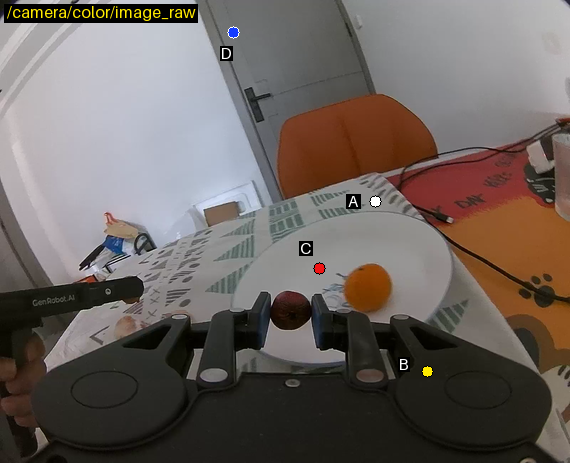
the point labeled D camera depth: 51 inches
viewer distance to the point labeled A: 16 inches
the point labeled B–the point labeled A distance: 15 inches
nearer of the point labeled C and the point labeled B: the point labeled B
